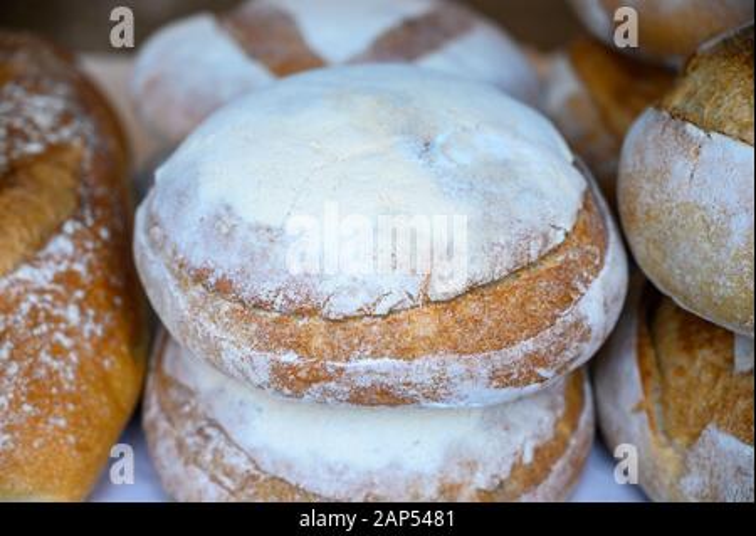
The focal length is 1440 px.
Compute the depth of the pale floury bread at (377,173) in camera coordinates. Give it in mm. 689
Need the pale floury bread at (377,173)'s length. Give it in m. 0.235
